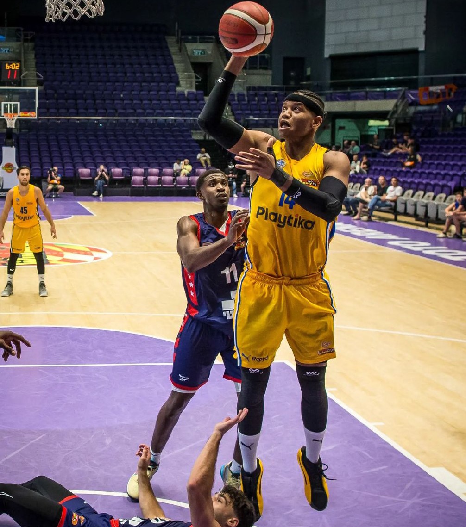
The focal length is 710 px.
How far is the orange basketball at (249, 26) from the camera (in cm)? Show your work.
Opposite edges: (245, 1), (246, 57)
True size ≈ 27.3 cm
Apparent size = √((246 - 245)² + (57 - 1)²) = 56 px
Distance = focal length · true size / apparent size = 710 · 27.3 / 56 = 346.1 cm
